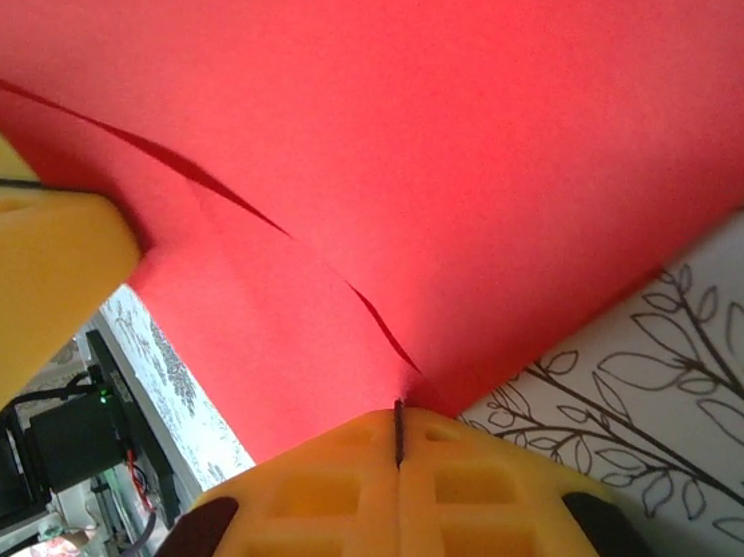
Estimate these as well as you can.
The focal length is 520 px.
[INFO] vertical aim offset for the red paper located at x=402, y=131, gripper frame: 56mm up
